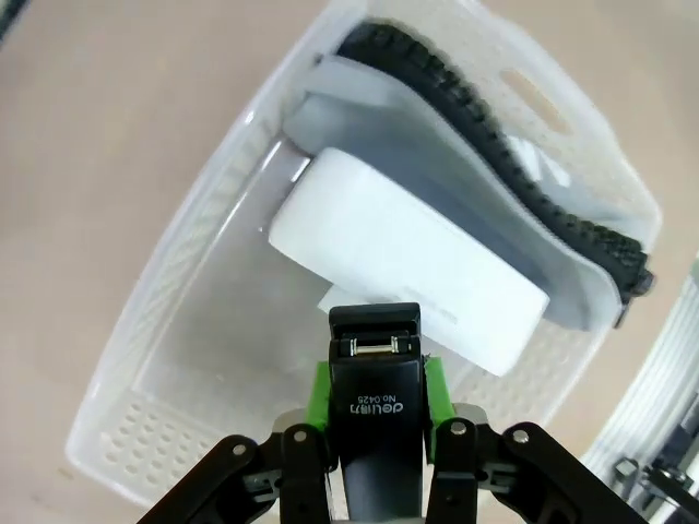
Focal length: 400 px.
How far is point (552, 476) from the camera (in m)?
0.077
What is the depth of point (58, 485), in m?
0.216
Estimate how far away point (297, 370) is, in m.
0.236
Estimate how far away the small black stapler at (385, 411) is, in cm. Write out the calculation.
Actual size ≈ 3.0 cm
Endpoints: (329, 416), (426, 408)
Size in the image = √((426 - 329)² + (416 - 408)²) = 97 px
Distance = focal length · actual size / size in the image = 400 · 3.0 / 97 = 12.4 cm
